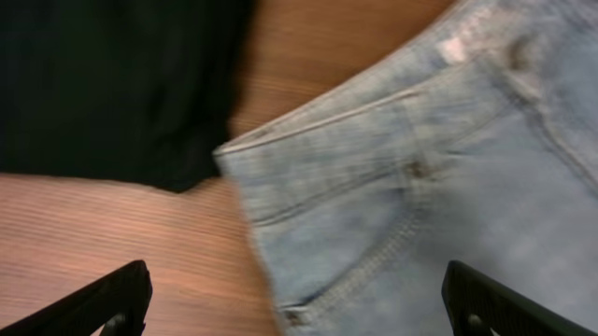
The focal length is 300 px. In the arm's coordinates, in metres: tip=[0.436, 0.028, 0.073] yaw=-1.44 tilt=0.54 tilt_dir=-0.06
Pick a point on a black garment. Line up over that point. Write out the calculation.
Black garment: at (117, 66)
Spot straight below the gripper: (281, 236)
Offset right in the picture ≈ -0.076 m
Offset up in the picture ≈ 0.081 m
Picture right, in the arm's axes = (cos(yaw), sin(yaw)) = (cos(-1.44), sin(-1.44)) = (0.130, -0.991)
Picture up, in the arm's axes = (-sin(yaw), cos(yaw)) = (0.991, 0.130)
Move = offset right * picture right + offset up * picture up = -0.076 * (0.130, -0.991) + 0.081 * (0.991, 0.130) = (0.070, 0.086) m
New position = tip + move = (0.436, 0.028) + (0.070, 0.086) = (0.506, 0.114) m
Distance to move = sqrt(0.070^2 + 0.086^2) = 0.111 m
Lined up before the move (within 0.02 m)? 0.111 >= 0.02, so no
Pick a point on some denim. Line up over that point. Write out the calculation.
Denim: at (426, 169)
Spot straight below the gripper: (281, 236)
Offset right in the picture ≈ 0.089 m
Offset up in the picture ≈ 0.041 m
Picture right, in the arm's axes = (cos(yaw), sin(yaw)) = (cos(-1.44), sin(-1.44)) = (0.130, -0.991)
Picture up, in the arm's axes = (-sin(yaw), cos(yaw)) = (0.991, 0.130)
Move = offset right * picture right + offset up * picture up = 0.089 * (0.130, -0.991) + 0.041 * (0.991, 0.130) = (0.052, -0.083) m
New position = tip + move = (0.436, 0.028) + (0.052, -0.083) = (0.488, -0.055) m
Distance to move = sqrt(0.052^2 + (-0.083)^2) = 0.098 m
Lined up before the move (within 0.02 m)? 0.098 >= 0.02, so no
